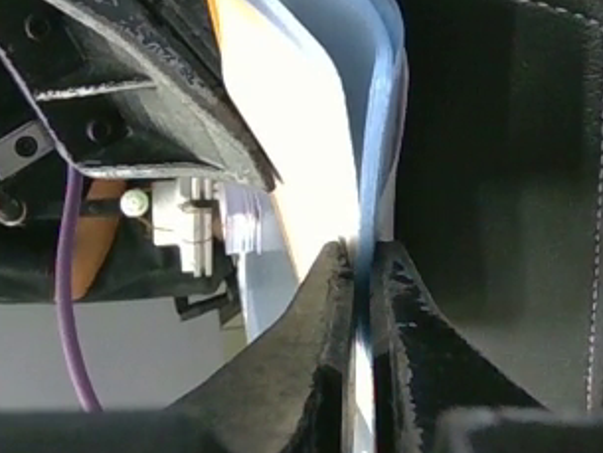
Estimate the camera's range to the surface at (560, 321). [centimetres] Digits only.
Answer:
13
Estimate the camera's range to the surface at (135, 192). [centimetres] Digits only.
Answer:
146
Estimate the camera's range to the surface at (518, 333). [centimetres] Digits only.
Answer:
14
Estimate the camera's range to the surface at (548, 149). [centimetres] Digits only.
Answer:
12
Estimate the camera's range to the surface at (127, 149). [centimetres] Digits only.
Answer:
22
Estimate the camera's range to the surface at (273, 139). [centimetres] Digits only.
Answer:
17
